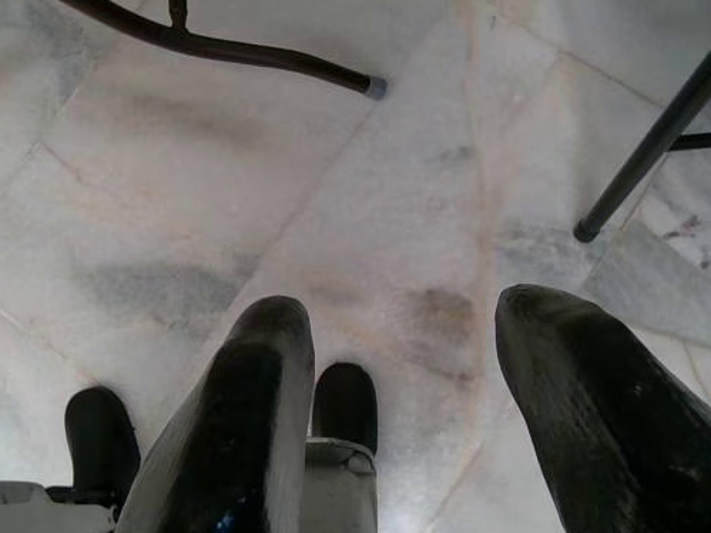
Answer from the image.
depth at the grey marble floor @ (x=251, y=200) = 67.9 centimeters
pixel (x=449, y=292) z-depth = 65.4 centimeters
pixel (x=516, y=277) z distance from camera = 65.2 centimeters
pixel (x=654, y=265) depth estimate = 64.9 centimeters
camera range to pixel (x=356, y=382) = 63.7 centimeters
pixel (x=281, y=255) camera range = 66.9 centimeters
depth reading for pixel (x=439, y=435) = 63.7 centimeters
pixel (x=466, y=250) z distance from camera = 65.9 centimeters
